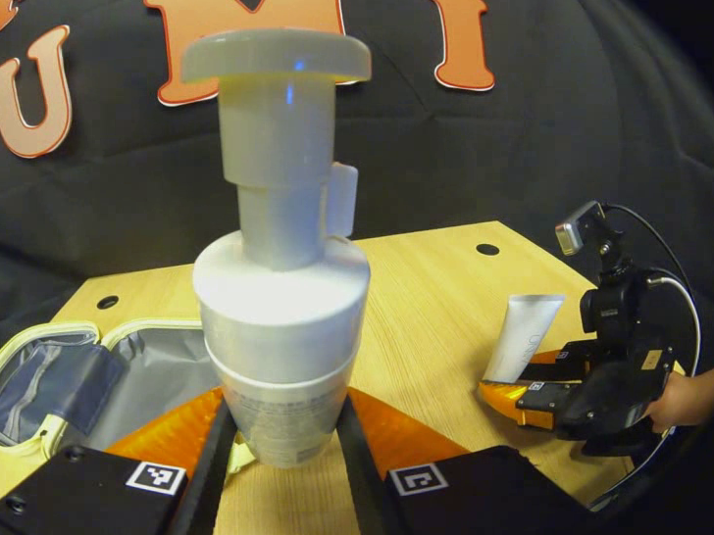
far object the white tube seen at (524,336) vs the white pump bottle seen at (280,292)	The white tube.
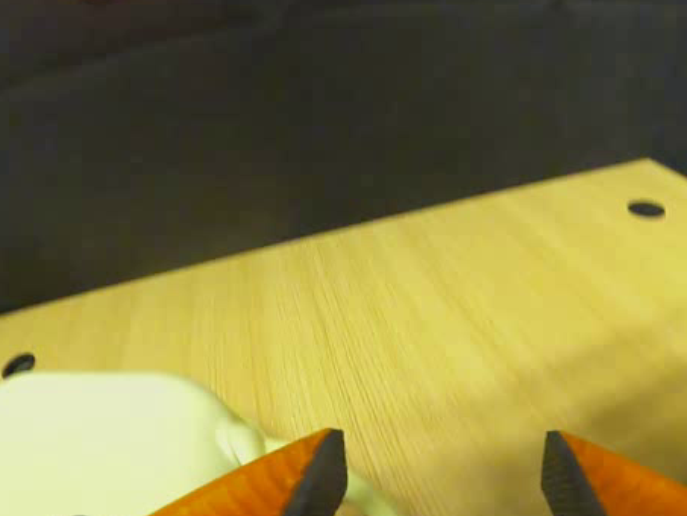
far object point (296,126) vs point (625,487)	Point (296,126).
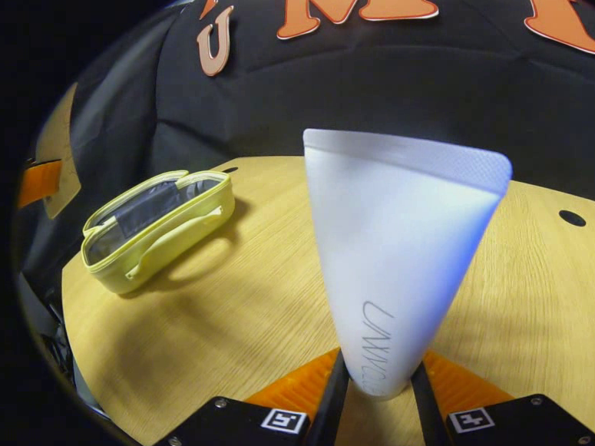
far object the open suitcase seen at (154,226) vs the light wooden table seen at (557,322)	The open suitcase.
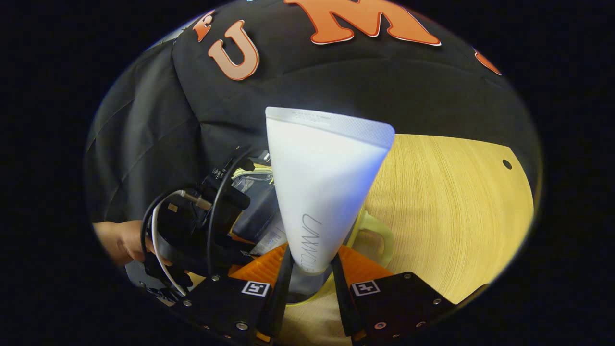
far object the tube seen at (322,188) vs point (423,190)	Point (423,190).
